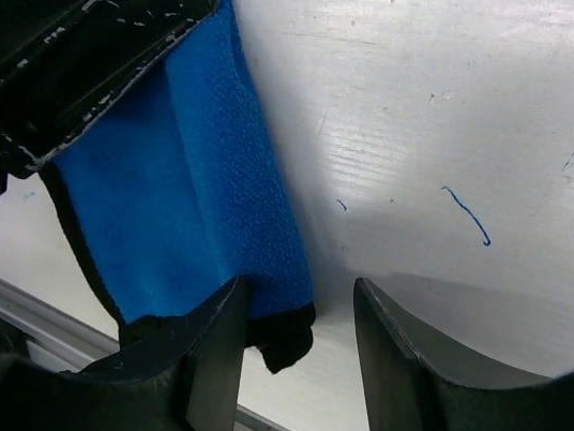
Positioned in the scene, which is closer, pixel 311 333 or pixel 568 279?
pixel 568 279

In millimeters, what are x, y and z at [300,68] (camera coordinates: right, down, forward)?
(5, -52, 150)

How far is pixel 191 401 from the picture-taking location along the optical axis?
7.6cm

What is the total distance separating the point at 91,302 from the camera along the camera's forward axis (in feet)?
0.90

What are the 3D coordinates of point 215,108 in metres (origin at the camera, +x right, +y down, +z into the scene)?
(-0.024, -0.036, 0.147)

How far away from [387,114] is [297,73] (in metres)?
0.04

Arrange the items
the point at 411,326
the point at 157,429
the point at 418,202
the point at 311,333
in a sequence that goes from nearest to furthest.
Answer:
1. the point at 157,429
2. the point at 411,326
3. the point at 418,202
4. the point at 311,333

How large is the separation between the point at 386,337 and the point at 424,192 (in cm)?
6.3

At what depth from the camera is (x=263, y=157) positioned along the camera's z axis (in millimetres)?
152

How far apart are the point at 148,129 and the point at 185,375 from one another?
0.12 meters

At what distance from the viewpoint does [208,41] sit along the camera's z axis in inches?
5.76

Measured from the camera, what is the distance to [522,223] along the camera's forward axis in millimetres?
127

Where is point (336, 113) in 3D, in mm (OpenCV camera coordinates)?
(17, -35, 148)

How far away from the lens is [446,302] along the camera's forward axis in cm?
14.7

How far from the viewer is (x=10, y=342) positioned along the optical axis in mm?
332

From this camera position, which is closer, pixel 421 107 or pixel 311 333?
pixel 421 107

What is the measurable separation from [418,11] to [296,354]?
0.411 feet

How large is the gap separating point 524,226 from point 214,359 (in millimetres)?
99

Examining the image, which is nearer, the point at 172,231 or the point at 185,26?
the point at 185,26

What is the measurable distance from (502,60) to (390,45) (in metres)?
0.03

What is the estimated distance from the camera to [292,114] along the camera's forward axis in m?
0.16

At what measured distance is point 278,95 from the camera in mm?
158

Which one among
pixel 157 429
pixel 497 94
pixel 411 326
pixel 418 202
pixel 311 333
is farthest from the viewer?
pixel 311 333
